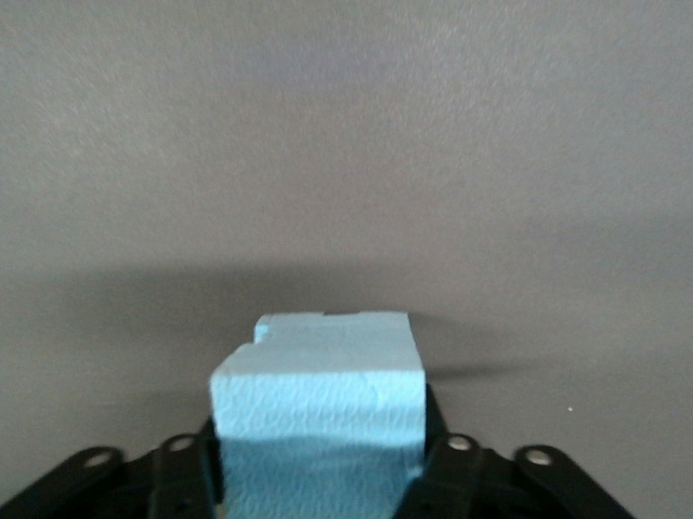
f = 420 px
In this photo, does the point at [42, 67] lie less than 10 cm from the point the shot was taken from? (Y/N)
N
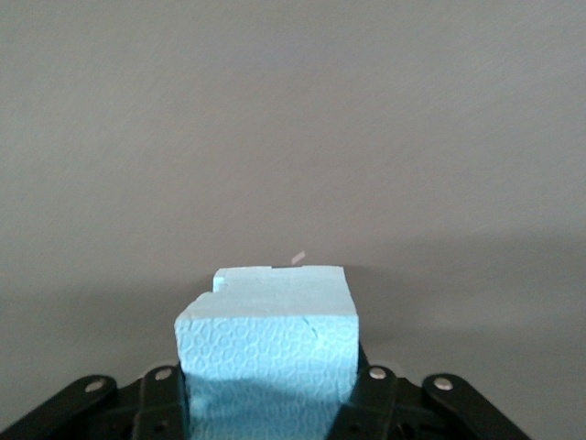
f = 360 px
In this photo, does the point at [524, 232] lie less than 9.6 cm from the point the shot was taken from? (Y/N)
N
